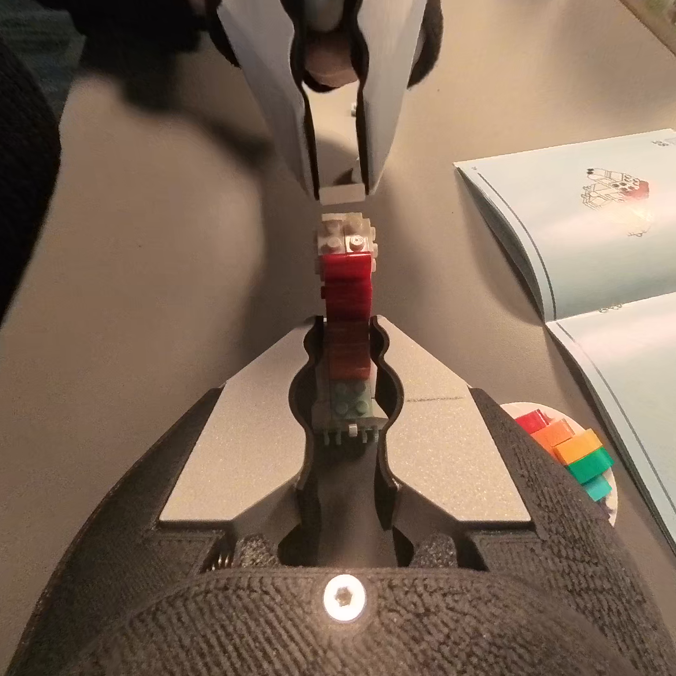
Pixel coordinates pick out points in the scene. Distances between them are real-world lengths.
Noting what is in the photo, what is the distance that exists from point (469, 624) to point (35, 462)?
179mm

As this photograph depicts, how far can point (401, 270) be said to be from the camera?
19.8cm

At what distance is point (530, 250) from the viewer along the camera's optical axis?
18.6 cm

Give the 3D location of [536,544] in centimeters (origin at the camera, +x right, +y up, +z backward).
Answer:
(3.4, -3.5, -5.8)

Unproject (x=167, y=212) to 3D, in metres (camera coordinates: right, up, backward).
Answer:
(-0.100, 0.074, -0.216)

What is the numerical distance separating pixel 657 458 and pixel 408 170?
20.4 centimetres

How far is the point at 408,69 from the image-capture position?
0.12 m

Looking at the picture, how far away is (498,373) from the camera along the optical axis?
0.556 ft

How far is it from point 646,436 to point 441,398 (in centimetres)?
12.7

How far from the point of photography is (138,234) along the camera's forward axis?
208 millimetres

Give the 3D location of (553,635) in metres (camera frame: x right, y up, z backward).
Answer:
(0.028, -0.039, -0.044)

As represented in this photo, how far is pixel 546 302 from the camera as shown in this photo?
18.0cm

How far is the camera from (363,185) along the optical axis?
12.7 cm

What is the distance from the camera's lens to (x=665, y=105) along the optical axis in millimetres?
269

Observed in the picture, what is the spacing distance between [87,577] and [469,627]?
58mm

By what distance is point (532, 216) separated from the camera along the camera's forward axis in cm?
19.7

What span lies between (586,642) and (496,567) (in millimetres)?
14

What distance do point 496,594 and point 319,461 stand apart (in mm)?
108
